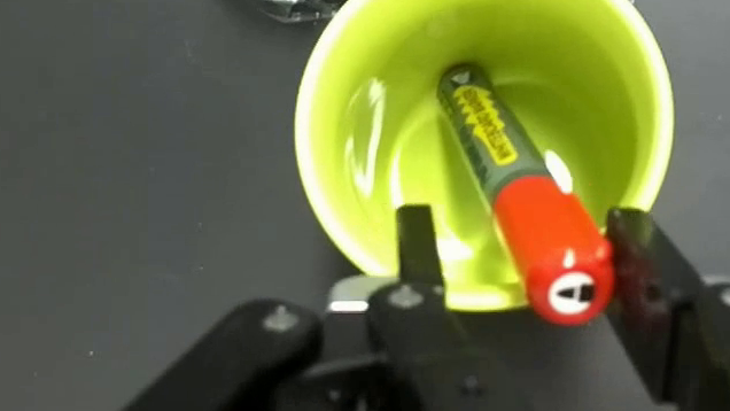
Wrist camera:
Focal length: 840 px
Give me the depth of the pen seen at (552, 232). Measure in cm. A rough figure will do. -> 18
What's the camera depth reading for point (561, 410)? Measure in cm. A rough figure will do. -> 27
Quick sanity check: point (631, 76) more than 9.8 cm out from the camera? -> Yes.
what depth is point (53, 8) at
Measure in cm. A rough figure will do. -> 34
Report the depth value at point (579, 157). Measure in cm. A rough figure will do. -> 27
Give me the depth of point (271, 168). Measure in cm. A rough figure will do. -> 31
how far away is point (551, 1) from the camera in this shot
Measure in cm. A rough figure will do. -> 21
